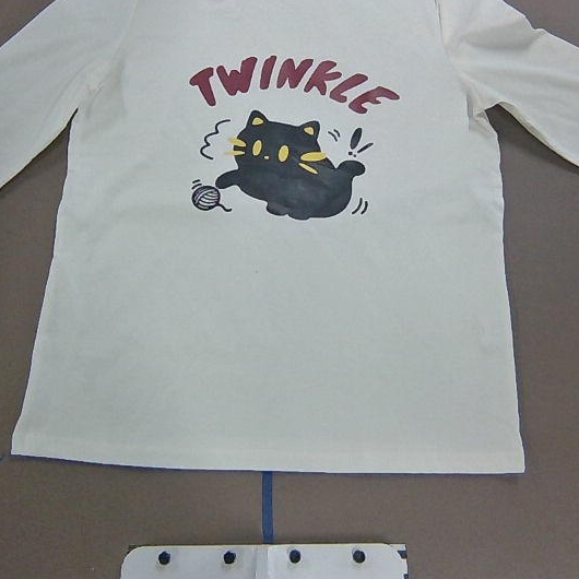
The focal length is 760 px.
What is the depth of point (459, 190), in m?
0.85
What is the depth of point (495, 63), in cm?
90.4
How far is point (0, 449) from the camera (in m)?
0.76
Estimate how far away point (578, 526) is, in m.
0.74
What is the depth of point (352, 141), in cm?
87.9
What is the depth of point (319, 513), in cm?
73.8
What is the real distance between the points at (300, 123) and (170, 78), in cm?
16.4
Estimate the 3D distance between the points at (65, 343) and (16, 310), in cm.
6.4
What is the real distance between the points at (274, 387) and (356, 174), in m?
0.25
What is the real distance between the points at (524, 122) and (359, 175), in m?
0.20
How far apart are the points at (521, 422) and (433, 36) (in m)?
0.45
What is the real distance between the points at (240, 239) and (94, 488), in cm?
28.6
